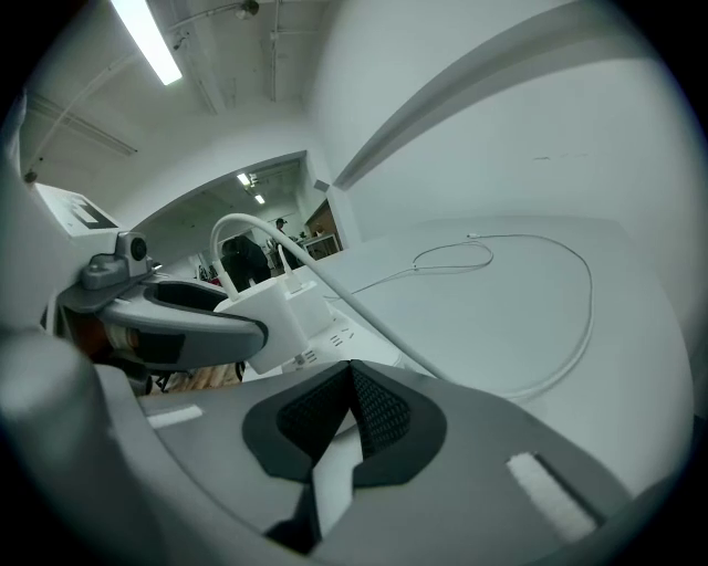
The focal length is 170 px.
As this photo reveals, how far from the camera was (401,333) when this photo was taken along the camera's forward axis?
7.38 inches

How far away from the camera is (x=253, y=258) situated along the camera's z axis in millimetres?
1766

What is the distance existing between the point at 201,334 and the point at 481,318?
246 mm

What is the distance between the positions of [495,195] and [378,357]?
101.1cm

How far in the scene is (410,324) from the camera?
19.6 cm

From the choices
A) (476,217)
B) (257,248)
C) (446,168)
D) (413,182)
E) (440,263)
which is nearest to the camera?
(440,263)

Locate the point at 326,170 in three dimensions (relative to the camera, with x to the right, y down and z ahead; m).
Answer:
(-0.417, -1.695, 2.294)

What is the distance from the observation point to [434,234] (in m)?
0.587

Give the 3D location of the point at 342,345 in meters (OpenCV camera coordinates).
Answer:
(-0.011, 0.062, 0.150)

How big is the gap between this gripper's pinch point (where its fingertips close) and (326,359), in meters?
0.041

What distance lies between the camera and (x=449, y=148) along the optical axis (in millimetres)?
749

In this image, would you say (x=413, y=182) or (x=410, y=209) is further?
(x=410, y=209)

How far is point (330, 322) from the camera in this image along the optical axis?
185 millimetres

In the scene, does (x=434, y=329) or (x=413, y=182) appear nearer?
(x=434, y=329)

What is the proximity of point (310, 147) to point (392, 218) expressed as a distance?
6.066 ft

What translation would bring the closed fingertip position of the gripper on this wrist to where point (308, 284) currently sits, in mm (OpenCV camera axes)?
(-43, -48, 71)

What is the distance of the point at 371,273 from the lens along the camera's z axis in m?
0.411

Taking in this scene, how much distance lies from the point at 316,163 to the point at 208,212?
4.032m

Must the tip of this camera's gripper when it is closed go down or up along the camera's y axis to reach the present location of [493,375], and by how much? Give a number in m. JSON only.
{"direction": "down", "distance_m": 0.024}

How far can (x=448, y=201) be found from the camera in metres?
0.939

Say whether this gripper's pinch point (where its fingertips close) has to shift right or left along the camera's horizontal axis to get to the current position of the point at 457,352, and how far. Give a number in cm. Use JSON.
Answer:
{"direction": "right", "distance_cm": 10.5}

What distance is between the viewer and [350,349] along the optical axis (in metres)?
0.142

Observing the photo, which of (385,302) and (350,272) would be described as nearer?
(385,302)

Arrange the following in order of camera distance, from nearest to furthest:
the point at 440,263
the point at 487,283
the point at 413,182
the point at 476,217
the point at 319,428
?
the point at 319,428
the point at 487,283
the point at 440,263
the point at 476,217
the point at 413,182

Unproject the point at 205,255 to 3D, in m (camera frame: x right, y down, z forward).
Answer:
(-4.372, -0.708, 3.914)

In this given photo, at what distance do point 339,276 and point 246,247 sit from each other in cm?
178.8

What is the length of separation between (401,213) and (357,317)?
56.99 inches
